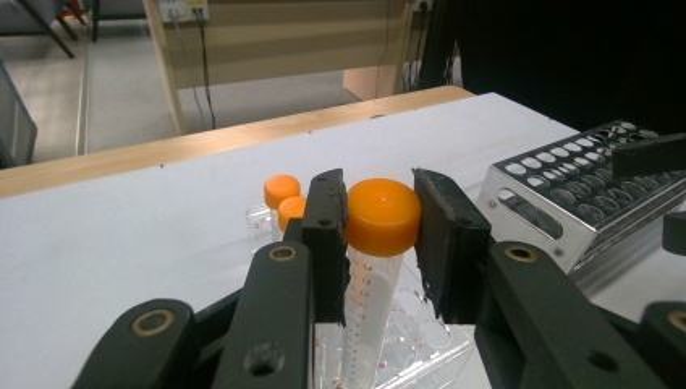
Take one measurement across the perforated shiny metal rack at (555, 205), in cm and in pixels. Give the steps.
Physical size ≈ 11.1 cm
Edges: (551, 144), (614, 242)
Size in the image = √((614 - 551)² + (242 - 144)²) = 117 px
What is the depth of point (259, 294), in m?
0.061
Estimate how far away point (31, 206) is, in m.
0.350
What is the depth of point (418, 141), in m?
0.507
